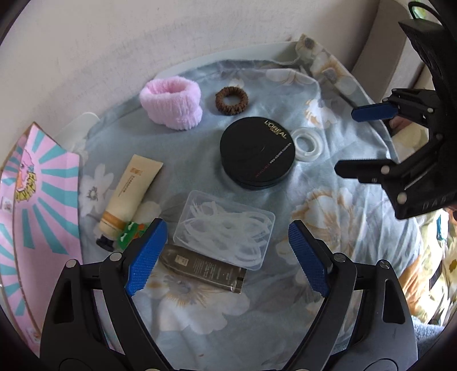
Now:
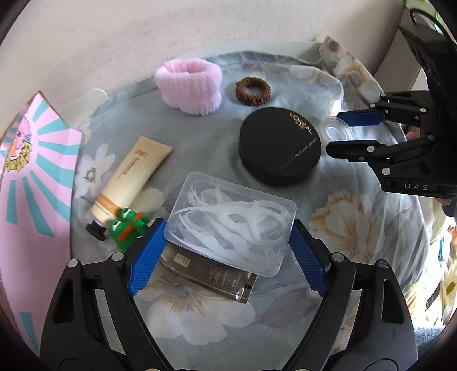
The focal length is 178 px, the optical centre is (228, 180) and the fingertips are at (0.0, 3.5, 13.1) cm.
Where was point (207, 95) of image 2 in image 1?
[188, 112]
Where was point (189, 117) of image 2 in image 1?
[175, 132]
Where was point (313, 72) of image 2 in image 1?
[288, 74]
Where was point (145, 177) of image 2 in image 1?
[142, 192]
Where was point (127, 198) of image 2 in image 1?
[129, 212]
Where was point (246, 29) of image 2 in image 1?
[221, 39]
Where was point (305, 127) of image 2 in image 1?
[280, 132]
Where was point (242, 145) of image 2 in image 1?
[223, 155]
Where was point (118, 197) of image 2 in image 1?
[120, 212]
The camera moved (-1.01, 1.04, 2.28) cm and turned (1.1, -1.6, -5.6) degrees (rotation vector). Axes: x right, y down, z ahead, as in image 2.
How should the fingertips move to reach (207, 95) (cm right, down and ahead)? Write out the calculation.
Match in image 1: (188, 112)
Lens distortion: too large to triangulate
Estimated depth ≈ 17.3 cm
Right of the camera ≈ -2.3 cm
Down from the camera ≈ -9.1 cm
From the fingertips = (right, down, depth) - fingertips = (-2.3, -9.1, 17.3) - (0.0, 3.5, 13.1) = (-2.3, -12.6, 4.2) cm
Between the fingers? no
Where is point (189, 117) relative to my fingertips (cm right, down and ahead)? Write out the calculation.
Match in image 1: (175, 132)
Lens distortion: too large to triangulate
Estimated depth ≈ 19.4 cm
Right of the camera ≈ -4.6 cm
Down from the camera ≈ -7.3 cm
From the fingertips = (right, down, depth) - fingertips = (-4.6, -7.3, 19.4) - (0.0, 3.5, 13.1) = (-4.6, -10.8, 6.3) cm
Between the fingers? no
